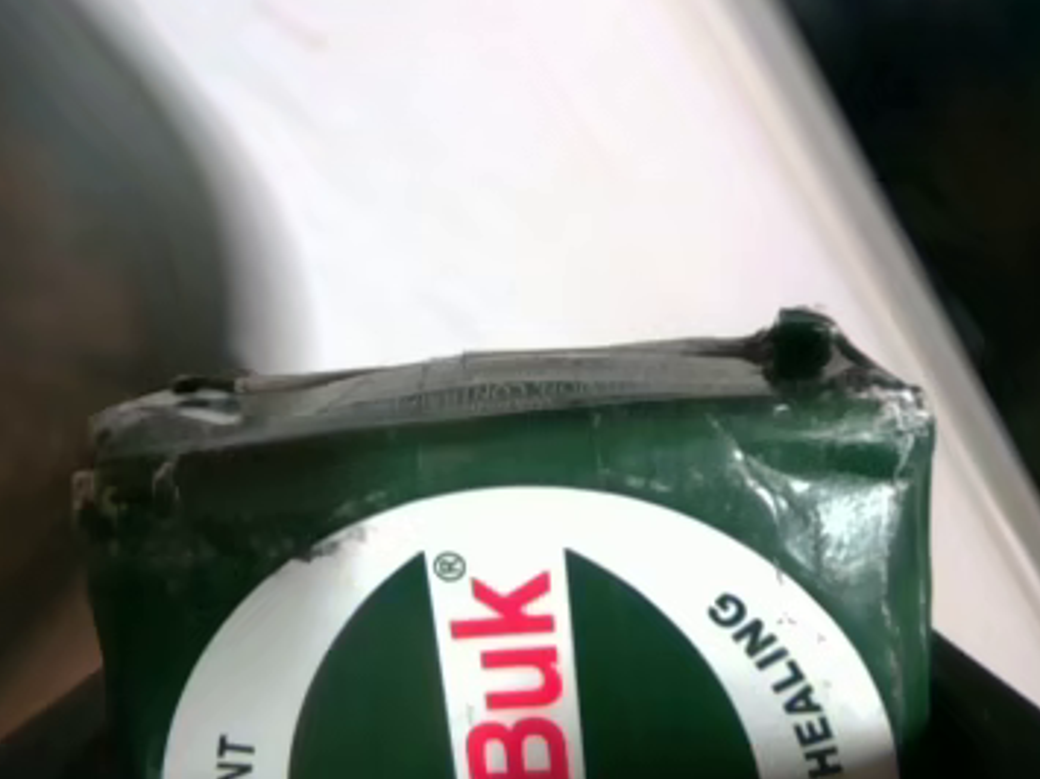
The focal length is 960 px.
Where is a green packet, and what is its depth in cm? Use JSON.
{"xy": [511, 587], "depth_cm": 6.6}
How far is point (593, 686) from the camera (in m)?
0.068
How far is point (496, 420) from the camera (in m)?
0.066
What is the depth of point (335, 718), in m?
0.068
